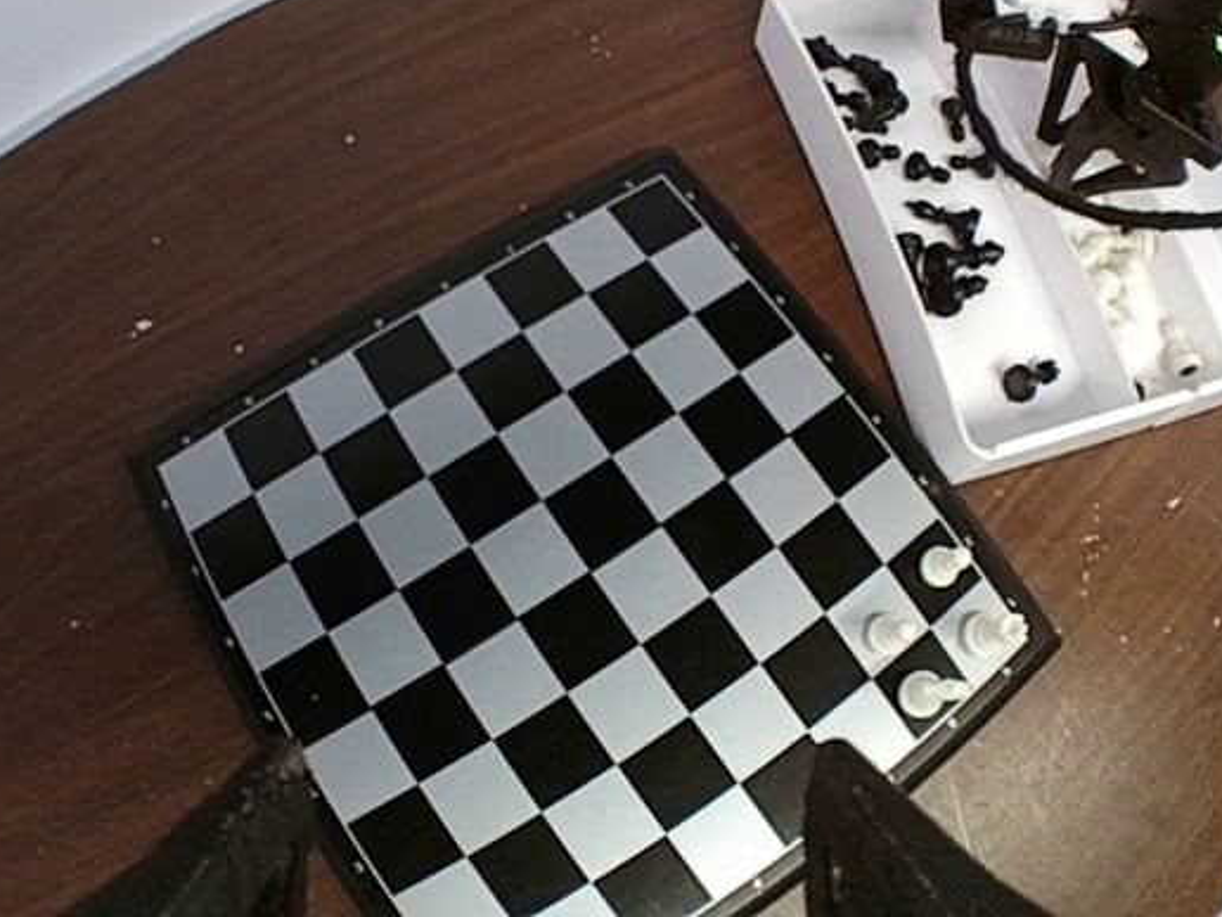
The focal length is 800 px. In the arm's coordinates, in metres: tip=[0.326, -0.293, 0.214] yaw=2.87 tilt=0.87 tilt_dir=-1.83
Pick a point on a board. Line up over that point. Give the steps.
Board: at (548, 539)
Where the gripper would land: (567, 750)
Gap right in the picture: about -0.007 m
Gap up in the picture: about 0.078 m
Picture right, in the arm's axes = (cos(yaw), sin(yaw)) = (cos(2.87), sin(2.87)) = (-0.963, 0.268)
Picture up, in the arm's axes = (-sin(yaw), cos(yaw)) = (-0.268, -0.963)
Move = gap right * picture right + gap up * picture up = -0.007 * (-0.963, 0.268) + 0.078 * (-0.268, -0.963) = (-0.014, -0.077) m
New position = tip + move = (0.326, -0.293) + (-0.014, -0.077) = (0.312, -0.370) m
Length of the move = sqrt((-0.014)^2 + (-0.077)^2) = 0.078 m
Lined up before moving (within 0.02 m)? 0.078 >= 0.02, so no
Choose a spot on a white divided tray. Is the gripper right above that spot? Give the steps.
White divided tray: at (948, 394)
Where the gripper would land: (567, 750)
Gap right in the picture: about 0.148 m
Gap up in the picture: about 0.124 m
Picture right, in the arm's axes = (cos(yaw), sin(yaw)) = (cos(2.87), sin(2.87)) = (-0.963, 0.268)
Picture up, in the arm's axes = (-sin(yaw), cos(yaw)) = (-0.268, -0.963)
Move = gap right * picture right + gap up * picture up = 0.148 * (-0.963, 0.268) + 0.124 * (-0.268, -0.963) = (-0.176, -0.080) m
New position = tip + move = (0.326, -0.293) + (-0.176, -0.080) = (0.150, -0.373) m
Length of the move = sqrt((-0.176)^2 + (-0.080)^2) = 0.193 m
Lined up (within 0.02 m)? 0.193 >= 0.02, so no
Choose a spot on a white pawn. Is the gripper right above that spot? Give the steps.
White pawn: at (927, 693)
Where the gripper would land: (567, 750)
Gap right in the picture: about 0.133 m
Gap up in the picture: about 0.013 m
Picture right, in the arm's axes = (cos(yaw), sin(yaw)) = (cos(2.87), sin(2.87)) = (-0.963, 0.268)
Picture up, in the arm's axes = (-sin(yaw), cos(yaw)) = (-0.268, -0.963)
Move = gap right * picture right + gap up * picture up = 0.133 * (-0.963, 0.268) + 0.013 * (-0.268, -0.963) = (-0.132, 0.023) m
New position = tip + move = (0.326, -0.293) + (-0.132, 0.023) = (0.194, -0.270) m
Length of the move = sqrt((-0.132)^2 + 0.023^2) = 0.134 m
Lined up (within 0.02 m)? 0.134 >= 0.02, so no
